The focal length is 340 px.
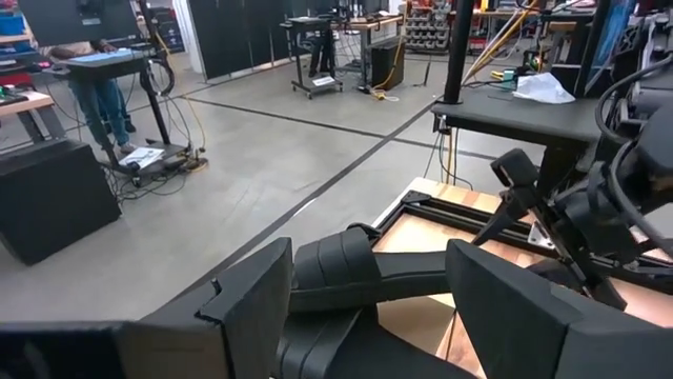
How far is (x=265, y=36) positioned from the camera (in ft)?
17.837

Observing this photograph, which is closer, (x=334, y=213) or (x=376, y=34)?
(x=334, y=213)

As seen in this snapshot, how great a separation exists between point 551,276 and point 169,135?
3.677m

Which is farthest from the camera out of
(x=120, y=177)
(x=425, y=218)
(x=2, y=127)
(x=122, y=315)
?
(x=120, y=177)

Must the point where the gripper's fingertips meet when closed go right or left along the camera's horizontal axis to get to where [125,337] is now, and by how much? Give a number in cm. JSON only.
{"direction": "left", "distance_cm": 3.2}

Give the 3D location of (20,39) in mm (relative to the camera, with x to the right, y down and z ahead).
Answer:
(-2425, -1161, 2571)

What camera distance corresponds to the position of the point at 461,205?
0.837 m

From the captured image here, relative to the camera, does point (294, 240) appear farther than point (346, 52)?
No

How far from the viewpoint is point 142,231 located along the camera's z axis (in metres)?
2.296

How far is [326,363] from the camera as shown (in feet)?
1.007

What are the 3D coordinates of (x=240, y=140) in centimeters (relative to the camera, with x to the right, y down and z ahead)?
(-101.5, -53.0, 348.4)

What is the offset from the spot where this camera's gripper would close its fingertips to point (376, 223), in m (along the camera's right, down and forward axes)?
(0.077, 0.054, 0.688)

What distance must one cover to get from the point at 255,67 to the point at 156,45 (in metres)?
3.228

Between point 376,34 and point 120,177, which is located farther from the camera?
point 376,34

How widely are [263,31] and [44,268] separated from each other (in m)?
4.545

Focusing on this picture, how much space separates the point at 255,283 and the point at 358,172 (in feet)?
8.838

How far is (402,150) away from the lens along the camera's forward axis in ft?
9.932

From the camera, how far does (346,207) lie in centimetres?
235.2

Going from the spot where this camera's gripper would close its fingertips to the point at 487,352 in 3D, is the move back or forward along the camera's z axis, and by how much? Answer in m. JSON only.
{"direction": "back", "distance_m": 0.027}

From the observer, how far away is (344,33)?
16.164 feet

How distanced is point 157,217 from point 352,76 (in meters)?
3.466

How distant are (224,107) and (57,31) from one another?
7.213 feet

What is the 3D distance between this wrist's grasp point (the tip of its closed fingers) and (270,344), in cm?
4.2

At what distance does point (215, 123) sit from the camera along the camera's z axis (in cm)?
394.6

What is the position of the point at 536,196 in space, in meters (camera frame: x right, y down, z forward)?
(0.205, 0.004, 0.352)

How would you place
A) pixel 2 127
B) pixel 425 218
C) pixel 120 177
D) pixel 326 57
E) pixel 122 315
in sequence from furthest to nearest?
pixel 326 57
pixel 120 177
pixel 2 127
pixel 122 315
pixel 425 218

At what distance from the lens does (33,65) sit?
2.353 meters
